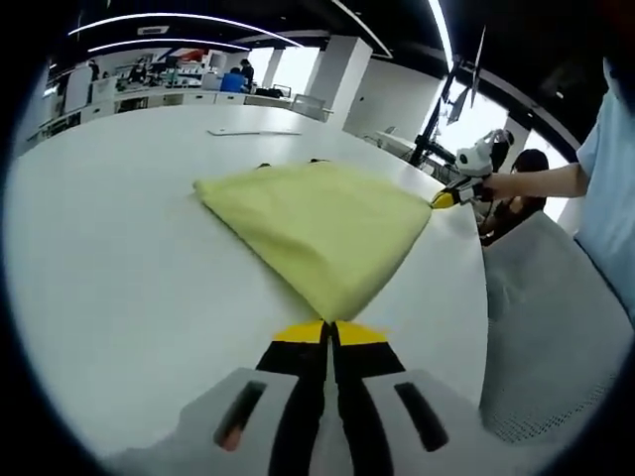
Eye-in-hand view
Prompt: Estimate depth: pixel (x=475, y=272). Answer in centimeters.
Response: Approximately 26.2 cm

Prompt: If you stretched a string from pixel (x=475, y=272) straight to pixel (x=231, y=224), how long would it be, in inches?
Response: Approximately 13.2 in

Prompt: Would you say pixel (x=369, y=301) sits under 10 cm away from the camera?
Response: No

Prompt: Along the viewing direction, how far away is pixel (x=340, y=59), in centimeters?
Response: Approximately 321.5 cm

